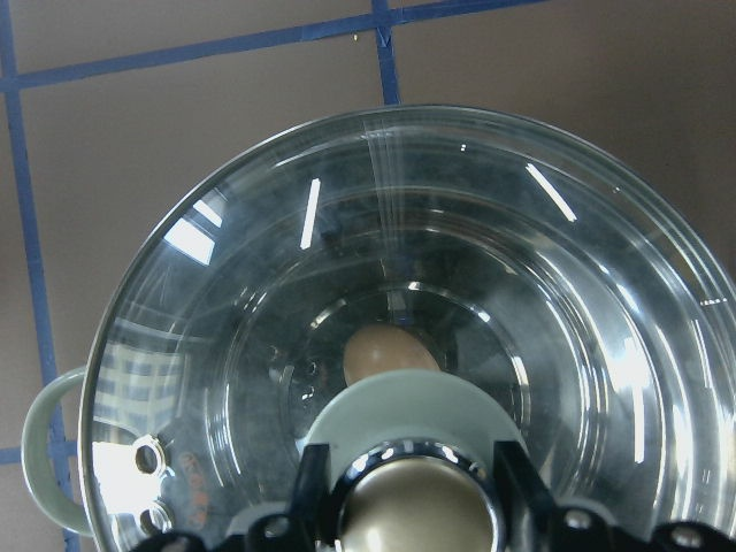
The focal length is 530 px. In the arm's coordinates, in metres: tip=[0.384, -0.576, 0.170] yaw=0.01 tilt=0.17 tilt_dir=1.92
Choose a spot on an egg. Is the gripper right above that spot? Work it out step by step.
Egg: at (382, 347)
Spot straight below the gripper: (410, 472)
Error right in the image ≈ -0.012 m
Error up in the image ≈ 0.031 m
Image right, in the arm's axes = (cos(yaw), sin(yaw)) = (cos(0.01), sin(0.01)) = (1.000, 0.010)
Image up, in the arm's axes = (-sin(yaw), cos(yaw)) = (-0.010, 1.000)
Move = error right × image right + error up × image up = -0.012 × (1.000, 0.010) + 0.031 × (-0.010, 1.000) = (-0.012, 0.031) m
Goal = tip + move = (0.384, -0.576) + (-0.012, 0.031) = (0.372, -0.545) m
Length of the move = √((-0.012)² + 0.031²) = 0.033 m
Lined up (within 0.02 m)? 0.033 ≥ 0.02, so no
